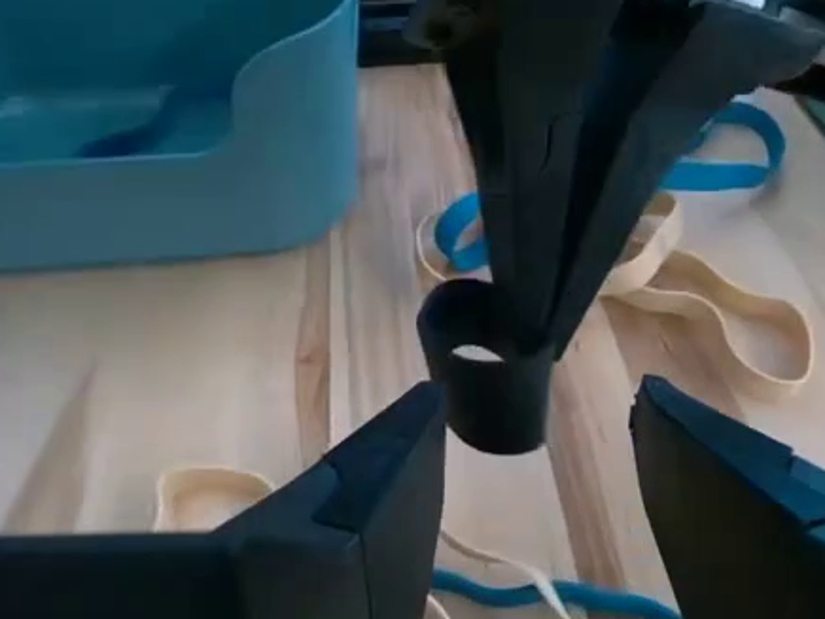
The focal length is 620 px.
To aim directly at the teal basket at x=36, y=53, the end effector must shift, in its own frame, up.
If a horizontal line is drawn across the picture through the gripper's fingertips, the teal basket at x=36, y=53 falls above it.
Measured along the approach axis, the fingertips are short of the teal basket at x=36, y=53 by 12.1 in.
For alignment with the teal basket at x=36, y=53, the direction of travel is left.
